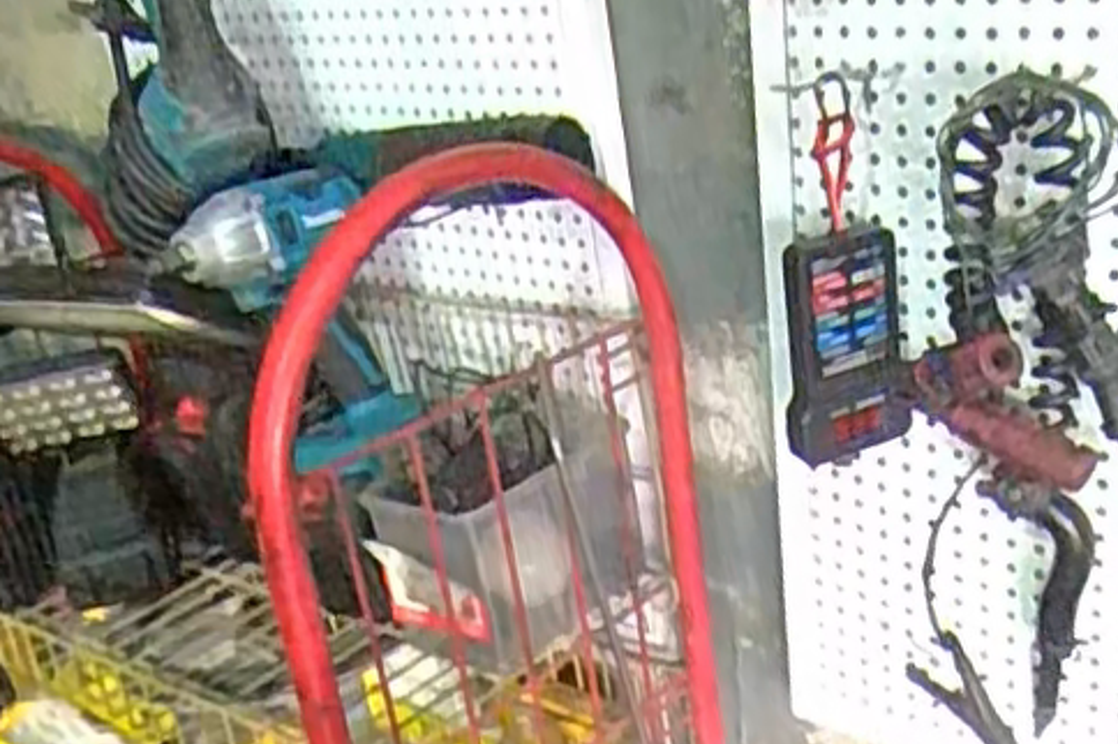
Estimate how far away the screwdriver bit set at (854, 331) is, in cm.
68.9
